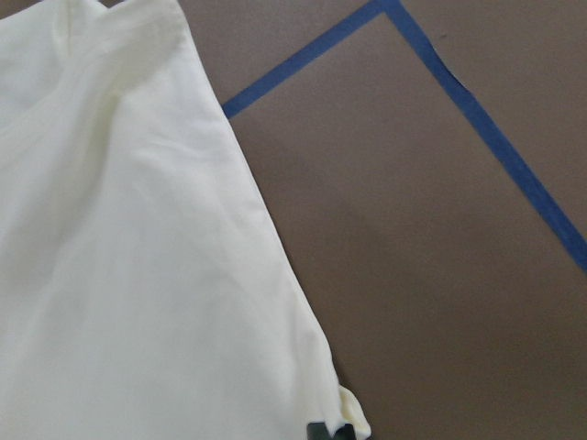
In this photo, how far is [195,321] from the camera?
0.754ft

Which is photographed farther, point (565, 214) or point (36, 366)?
point (36, 366)

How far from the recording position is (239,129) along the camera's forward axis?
0.818 feet

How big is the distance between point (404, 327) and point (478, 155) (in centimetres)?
9.9

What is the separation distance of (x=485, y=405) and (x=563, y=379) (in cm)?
3.9

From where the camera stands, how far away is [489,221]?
219 mm

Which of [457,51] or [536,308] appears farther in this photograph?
[457,51]

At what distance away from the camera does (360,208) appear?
0.759 ft

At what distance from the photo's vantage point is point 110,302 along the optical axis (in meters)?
0.244

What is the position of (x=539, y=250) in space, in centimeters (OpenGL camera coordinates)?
(12.3, -1.6, -21.3)

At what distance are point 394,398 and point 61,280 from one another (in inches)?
7.88

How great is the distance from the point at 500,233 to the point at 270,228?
0.392 ft

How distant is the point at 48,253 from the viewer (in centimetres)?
25.3

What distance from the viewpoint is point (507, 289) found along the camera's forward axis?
21.3cm

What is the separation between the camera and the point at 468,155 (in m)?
0.224

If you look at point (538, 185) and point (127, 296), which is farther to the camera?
point (127, 296)

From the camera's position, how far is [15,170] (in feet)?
0.847

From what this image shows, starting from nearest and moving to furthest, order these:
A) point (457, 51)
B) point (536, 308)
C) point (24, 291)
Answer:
point (536, 308)
point (457, 51)
point (24, 291)

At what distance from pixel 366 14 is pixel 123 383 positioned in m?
0.250

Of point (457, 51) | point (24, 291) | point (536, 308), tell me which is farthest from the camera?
point (24, 291)

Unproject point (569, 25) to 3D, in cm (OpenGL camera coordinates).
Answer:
(14.5, 10.2, -22.2)

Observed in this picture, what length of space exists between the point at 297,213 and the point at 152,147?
9.2cm

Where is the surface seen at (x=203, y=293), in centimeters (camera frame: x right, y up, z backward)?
(-4.9, -4.1, -22.9)
